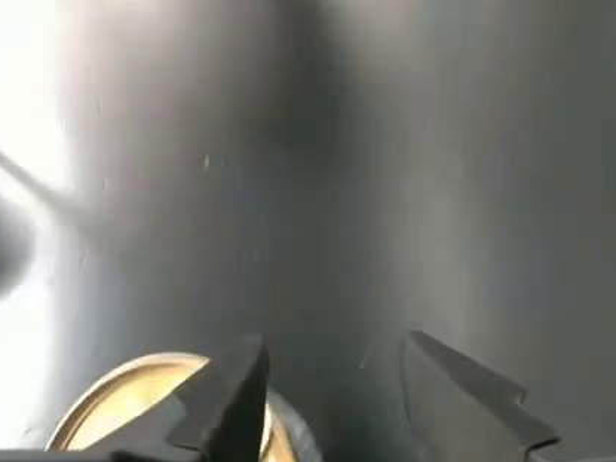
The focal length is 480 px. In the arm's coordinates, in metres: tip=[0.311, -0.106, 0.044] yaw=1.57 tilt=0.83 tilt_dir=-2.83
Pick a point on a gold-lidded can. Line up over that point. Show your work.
Gold-lidded can: at (138, 384)
Where the gripper would land: (381, 397)
Gap right in the picture ≈ -0.073 m
Gap up in the picture ≈ 0.004 m
Picture right, in the arm's axes = (cos(yaw), sin(yaw)) = (cos(1.57), sin(1.57)) = (0.001, 1.000)
Picture up, in the arm's axes = (-sin(yaw), cos(yaw)) = (-1.000, 0.001)
Move = gap right · picture right + gap up · picture up = -0.073 · (0.001, 1.000) + 0.004 · (-1.000, 0.001) = (-0.004, -0.073) m
Goal = tip + move = (0.311, -0.106) + (-0.004, -0.073) = (0.307, -0.179) m
Distance to move = √((-0.004)² + (-0.073)²) = 0.073 m
Lined up to begin with (within 0.02 m)? 0.073 ≥ 0.02, so no
